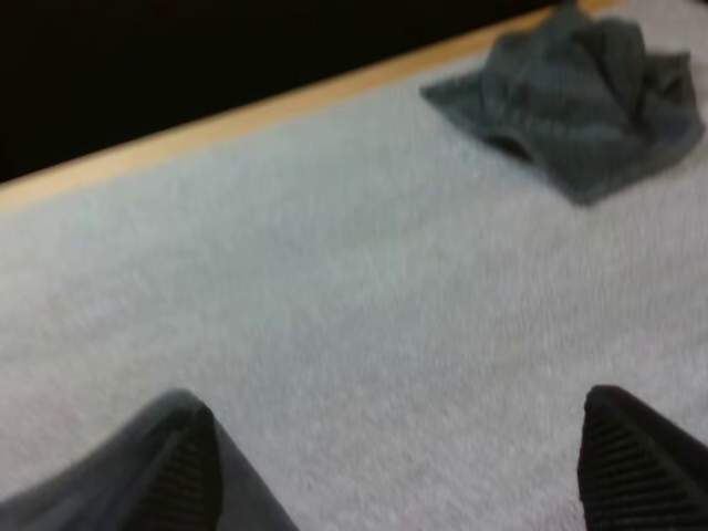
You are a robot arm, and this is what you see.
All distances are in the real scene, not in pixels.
The distance from the point at 111,58 to the point at 256,475 is 28.0 in.
When the point at 652,322 and the point at 539,138 are compared by camera distance, the farther is the point at 539,138.
From the camera's viewpoint, the farther of the point at 256,475 and the point at 112,21 is the point at 112,21.
The 3D distance between the point at 549,194 and the point at 652,322 comes to 6.1 in.
As the crow flies, the point at 245,168 to the point at 539,138 is 10.8 in.
Between the point at 111,58 and the point at 549,194, the lens is nearest to the point at 549,194.
The scene depth at the point at 245,168 is 25.5 in.
